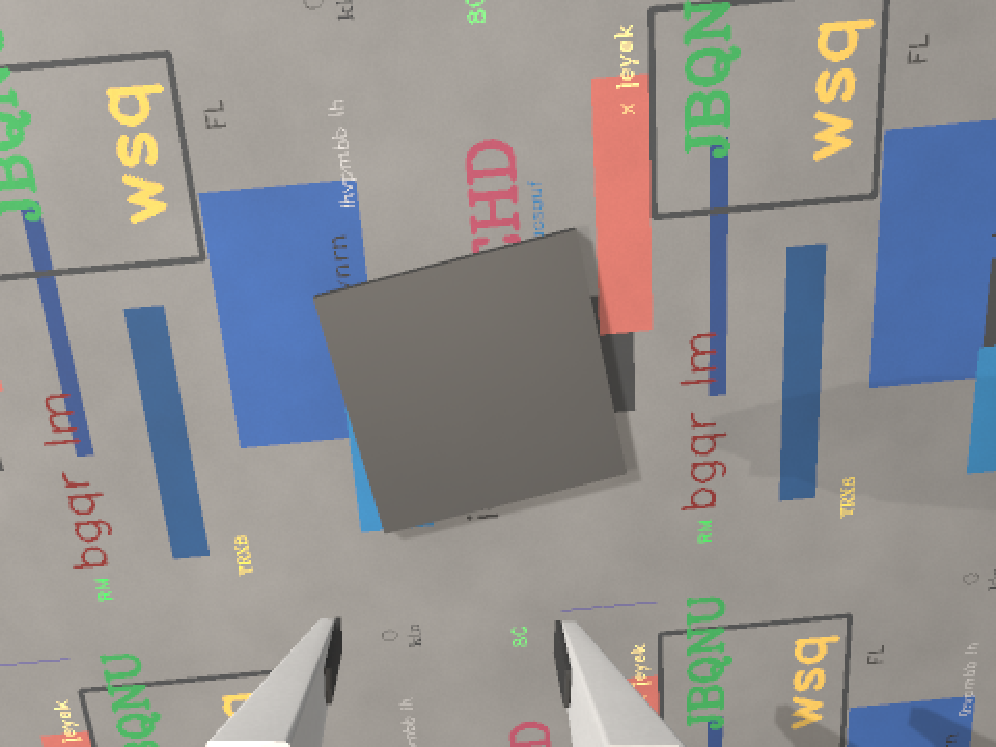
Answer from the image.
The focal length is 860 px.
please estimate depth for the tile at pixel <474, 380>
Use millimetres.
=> 260 millimetres
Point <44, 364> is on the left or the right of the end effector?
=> left
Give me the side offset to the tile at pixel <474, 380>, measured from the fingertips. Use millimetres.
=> right by 7 millimetres
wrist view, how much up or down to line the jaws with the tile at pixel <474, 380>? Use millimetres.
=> up by 13 millimetres
